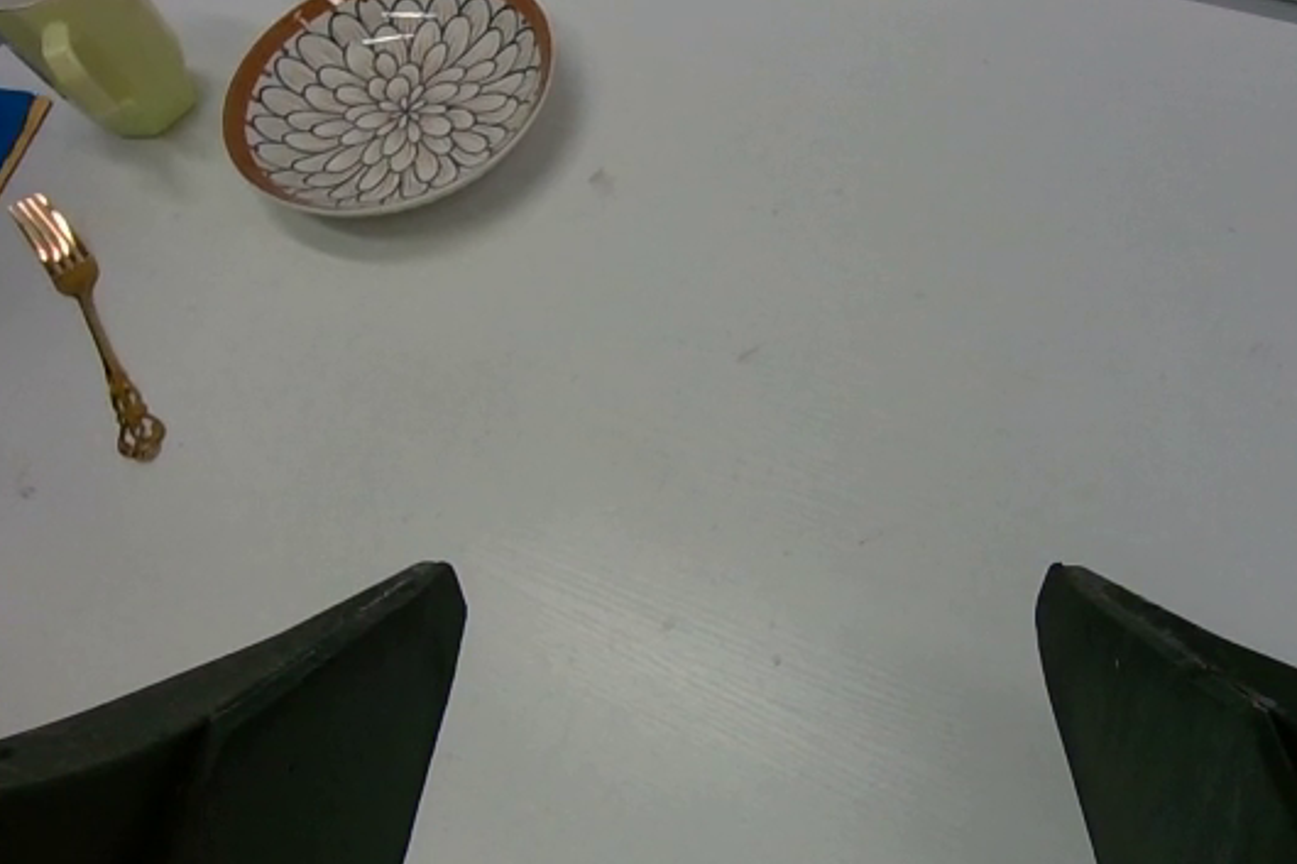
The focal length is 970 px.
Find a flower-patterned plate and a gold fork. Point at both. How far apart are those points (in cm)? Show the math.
Flower-patterned plate: pixel (400, 81), depth ≈ 61.4 cm
Gold fork: pixel (69, 263), depth ≈ 58.0 cm
Difference in the image plane ≈ 22.6 cm
Depth difference = 61.4 - 58.0 = 3.4 cm
Straight-line distance = sqrt(difference in the image plane^2 + depth difference^2) = sqrt(22.6^2 + 3.4^2) = 22.9 cm
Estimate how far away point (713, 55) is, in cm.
60.0
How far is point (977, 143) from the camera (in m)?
0.547
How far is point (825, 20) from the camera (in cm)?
60.3
